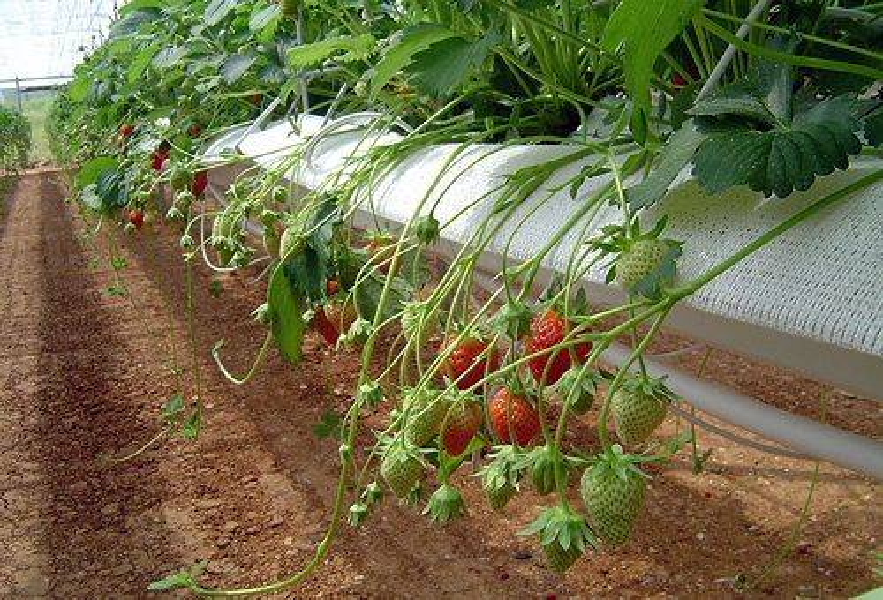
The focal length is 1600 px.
Question: The unripe green strawberry near column 613, row 495, length end to end? Tell me briefly.
Answer: That's around 44 mm.

Question: How wide does the unripe green strawberry near column 613, row 495 measure? Tell me briefly.
Answer: About 28 mm.

Question: Set the gripper width for the strawberry calyx near column 562, row 535: how wide is it? Tell me briefly.
Answer: About 27 mm.

Question: Estimate depth: the strawberry calyx near column 562, row 535. Tell me briefly.
Answer: Somewhere near 743 mm.

Question: Wider than 160 mm? I mean the green strawberry leaf near column 772, row 135. Write 1 for yes and 0 for no.
Answer: 0

